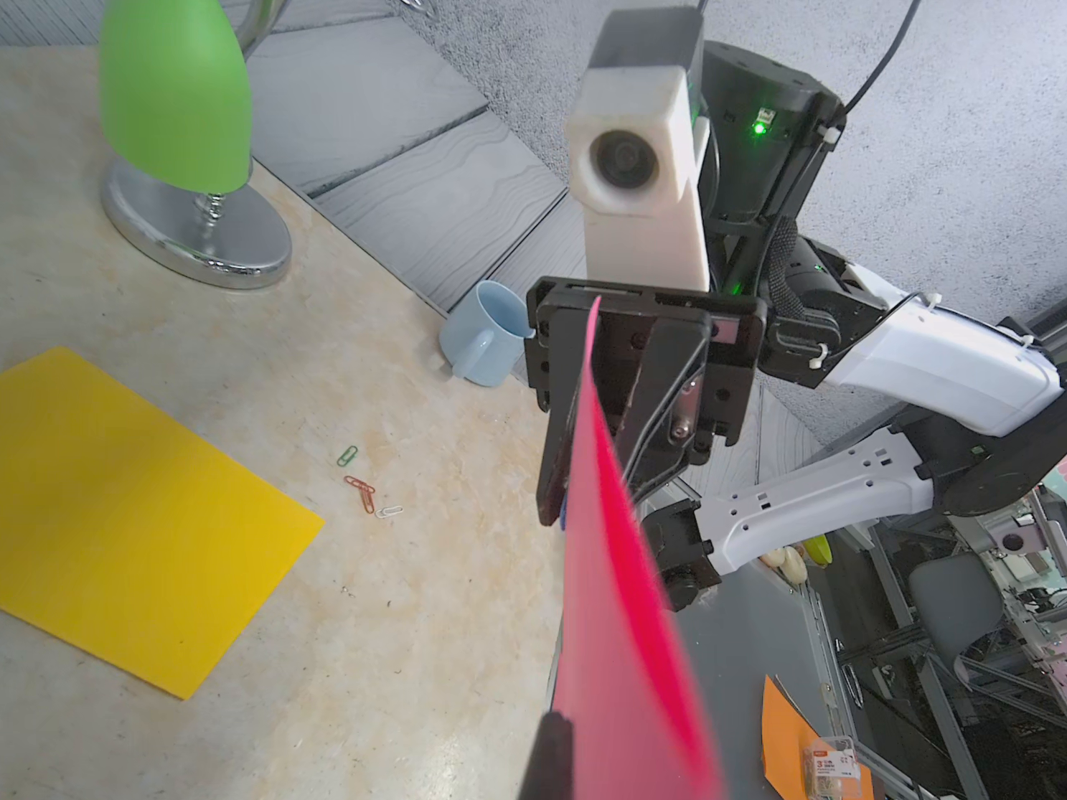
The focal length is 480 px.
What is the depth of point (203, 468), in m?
0.35
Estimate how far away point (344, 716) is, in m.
0.33
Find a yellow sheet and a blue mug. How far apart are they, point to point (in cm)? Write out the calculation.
Yellow sheet: pixel (41, 488), depth: about 29.0 cm
Blue mug: pixel (486, 330), depth: about 55.9 cm
Difference in the image plane: about 27.6 cm
Depth difference = 55.9 - 29.0 = 26.9 cm
Straight-line distance = sqrt(difference in the image plane^2 + depth difference^2) = sqrt(27.6^2 + 26.9^2) = 38.5 cm
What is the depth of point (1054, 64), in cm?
47.5
